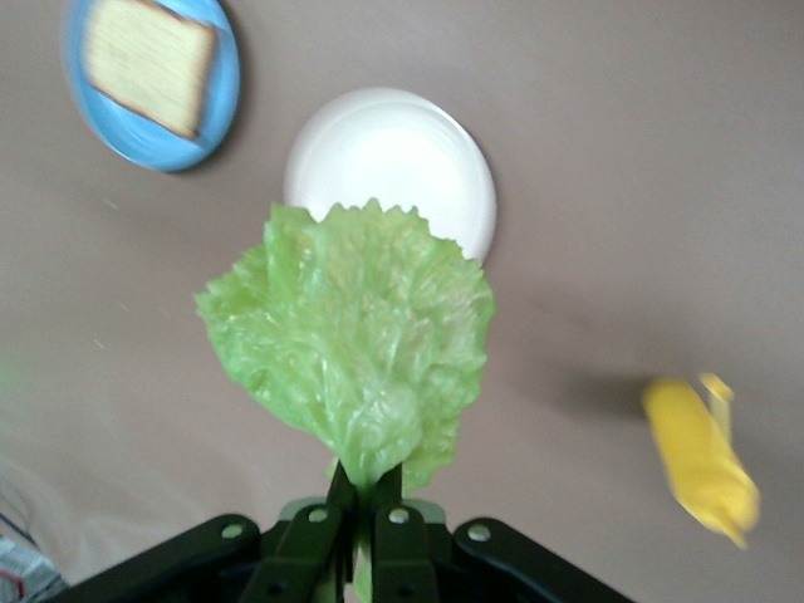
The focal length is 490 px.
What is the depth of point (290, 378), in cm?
13.8
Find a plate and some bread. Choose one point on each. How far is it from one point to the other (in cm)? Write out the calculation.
Plate: pixel (381, 143), depth ≈ 45.7 cm
Bread: pixel (148, 55), depth ≈ 46.9 cm
Difference across the image ≈ 24.5 cm
Depth difference = 46.9 - 45.7 = 1.2 cm
Total distance = √(difference across the image² + depth difference²) = √(24.5² + 1.2²) = 24.5 cm
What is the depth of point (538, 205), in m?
0.438
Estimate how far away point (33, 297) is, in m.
0.651
